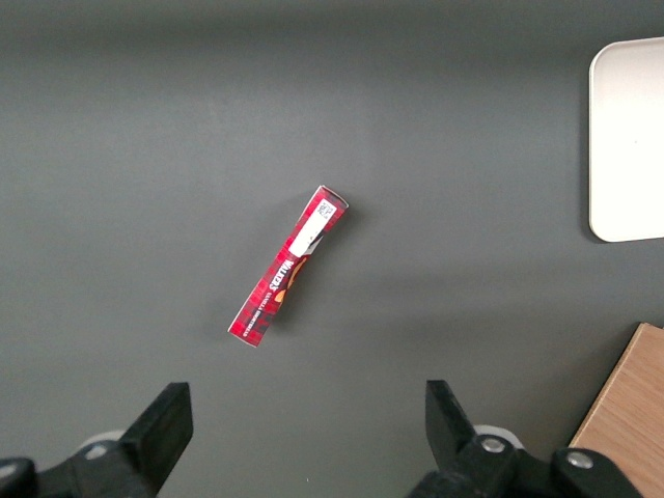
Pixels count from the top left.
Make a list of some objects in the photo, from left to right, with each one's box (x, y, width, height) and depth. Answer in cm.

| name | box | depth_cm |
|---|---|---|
| red plaid box | [228, 186, 121, 161] | 47.9 |
| brown wooden board | [571, 324, 93, 174] | 55.7 |
| white tray | [589, 37, 75, 205] | 52.8 |

